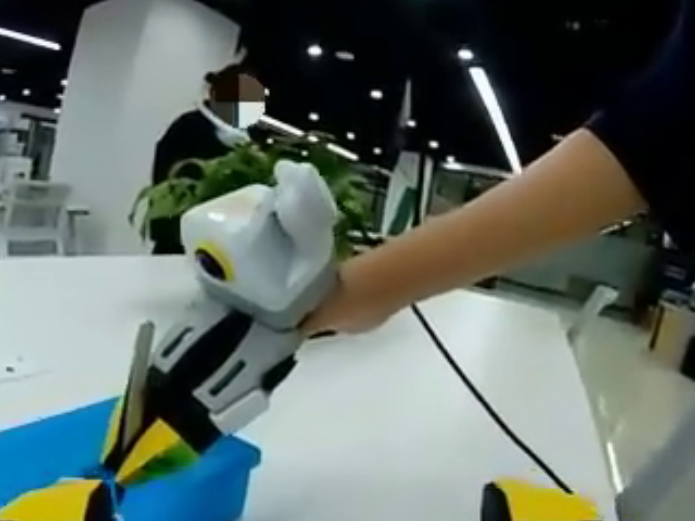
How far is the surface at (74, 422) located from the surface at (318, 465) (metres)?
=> 0.205
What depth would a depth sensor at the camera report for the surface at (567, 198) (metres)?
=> 0.275
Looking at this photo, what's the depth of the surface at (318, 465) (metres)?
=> 0.366
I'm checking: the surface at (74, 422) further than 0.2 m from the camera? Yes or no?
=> Yes.
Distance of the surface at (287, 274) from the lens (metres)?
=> 0.236
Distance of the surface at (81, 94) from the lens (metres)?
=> 3.126
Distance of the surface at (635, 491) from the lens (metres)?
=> 0.344
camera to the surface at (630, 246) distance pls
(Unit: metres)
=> 5.234
